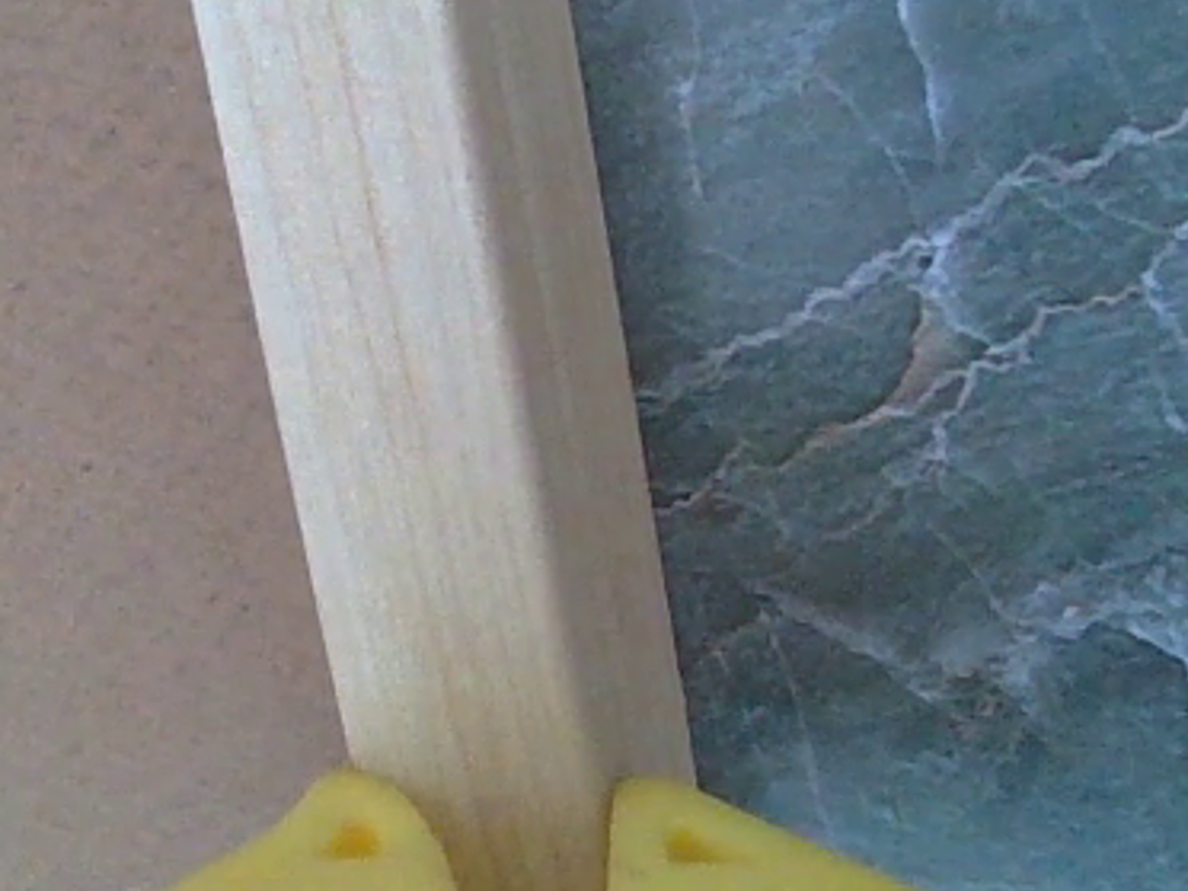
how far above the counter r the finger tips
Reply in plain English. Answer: The tool tip's height over the counter is 1.7 cm.
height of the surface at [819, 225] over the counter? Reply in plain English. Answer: The surface at [819, 225] is 0.0 cm above the counter.
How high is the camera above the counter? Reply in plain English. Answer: The camera is 9.7 cm above the counter.
